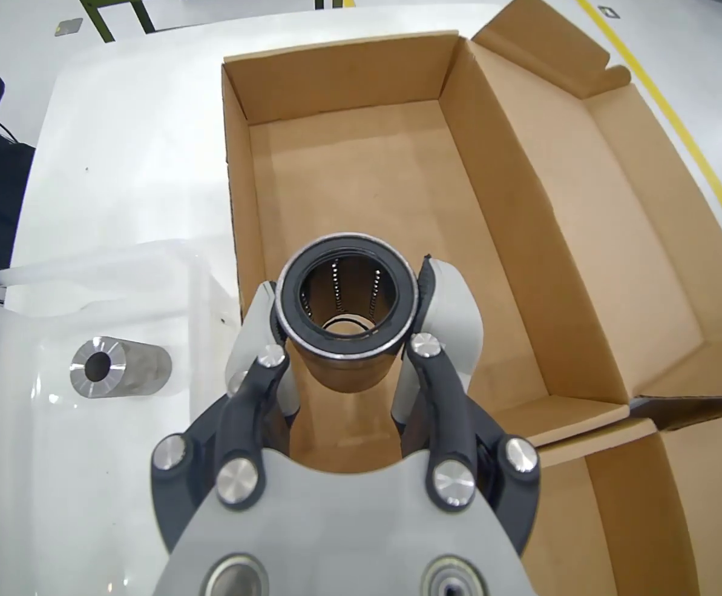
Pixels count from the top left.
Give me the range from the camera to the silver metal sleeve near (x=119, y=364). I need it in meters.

Looks like 0.173 meters.

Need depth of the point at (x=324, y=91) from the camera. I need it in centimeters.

Looks like 26.0 centimeters.

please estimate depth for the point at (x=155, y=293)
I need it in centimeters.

I'd estimate 19.3 centimeters.

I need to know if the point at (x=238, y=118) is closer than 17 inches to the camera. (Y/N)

Y

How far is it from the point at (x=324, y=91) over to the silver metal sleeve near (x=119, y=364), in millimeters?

276 millimeters

